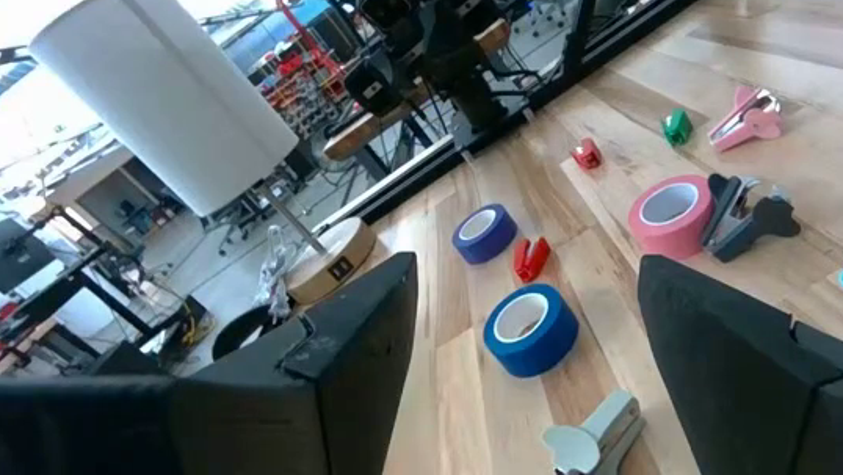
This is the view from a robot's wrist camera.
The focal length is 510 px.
Operator: I need the approach-axis distance from the fingertips to the pink staple remover.
(A) 129 millimeters (B) 282 millimeters
Robot: B
Operator: can u tell if the pink staple remover is left or right of gripper
(A) left (B) right
Robot: B
